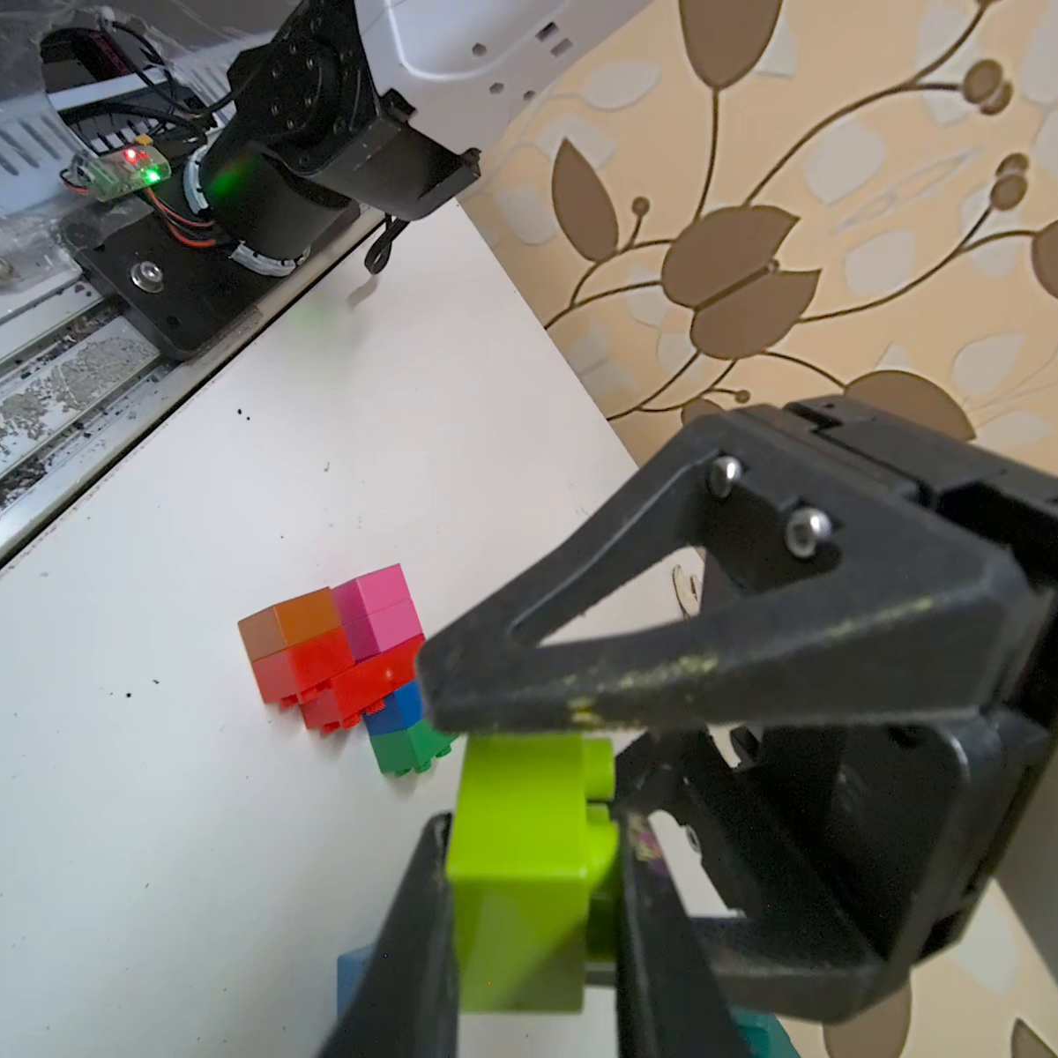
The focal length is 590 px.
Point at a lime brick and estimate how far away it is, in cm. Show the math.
Position in the image: (522, 878)
Edge pixels: (447, 873), (615, 873)
Apparent size = 615 − 447 = 168 px
Real size ≈ 2.3 cm
Depth = focal length × real size ÷ apparent size = 590 × 2.3 ÷ 168 = 8.1 cm
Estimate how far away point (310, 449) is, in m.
0.351
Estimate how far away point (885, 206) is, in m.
0.542
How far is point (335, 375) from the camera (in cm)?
38.5
